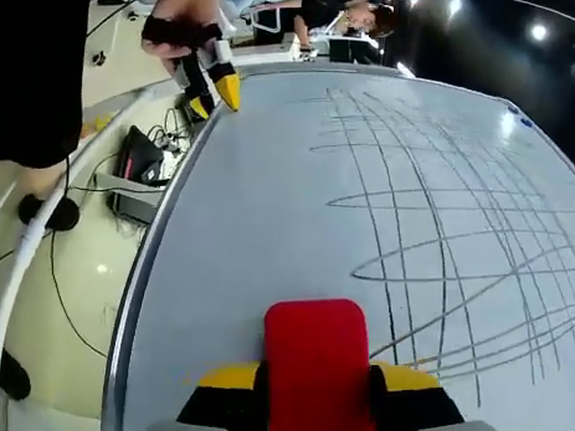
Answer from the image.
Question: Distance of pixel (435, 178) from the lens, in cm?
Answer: Approximately 21 cm.

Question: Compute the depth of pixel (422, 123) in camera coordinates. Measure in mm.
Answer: Approximately 292 mm.

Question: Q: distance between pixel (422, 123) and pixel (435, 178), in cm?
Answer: Approximately 12 cm.

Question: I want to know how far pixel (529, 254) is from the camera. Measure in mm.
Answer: Approximately 150 mm.

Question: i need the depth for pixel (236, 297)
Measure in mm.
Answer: Approximately 150 mm.

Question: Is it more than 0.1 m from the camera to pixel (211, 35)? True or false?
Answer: True.

